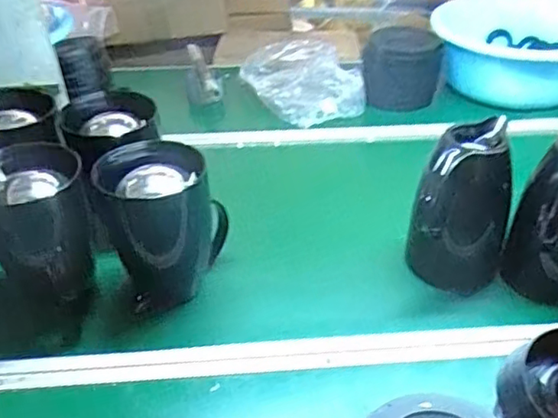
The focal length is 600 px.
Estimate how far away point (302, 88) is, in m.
1.183
